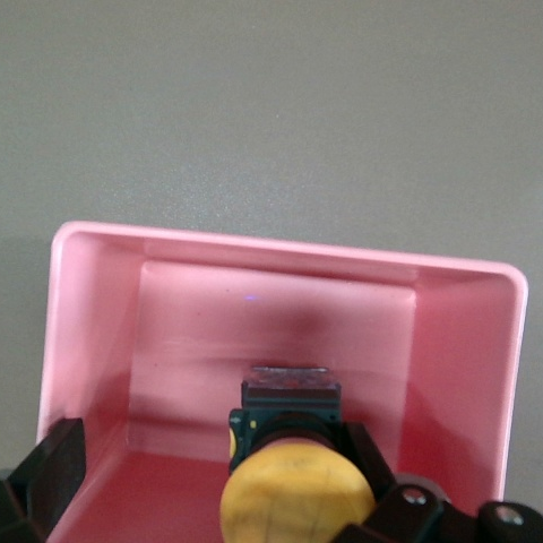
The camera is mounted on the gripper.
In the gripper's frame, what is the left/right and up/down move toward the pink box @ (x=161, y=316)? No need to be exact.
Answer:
It's 3 centimeters left and 4 centimeters up.
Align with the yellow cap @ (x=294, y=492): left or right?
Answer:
Going by the photo, right.
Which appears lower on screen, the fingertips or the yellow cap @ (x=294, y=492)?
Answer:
The yellow cap @ (x=294, y=492) is lower in the frame.
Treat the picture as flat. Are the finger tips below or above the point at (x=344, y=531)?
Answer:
The finger tips appear above the point at (x=344, y=531) in the picture.
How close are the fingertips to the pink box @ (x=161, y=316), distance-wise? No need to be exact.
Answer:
Approximately 6 centimeters.
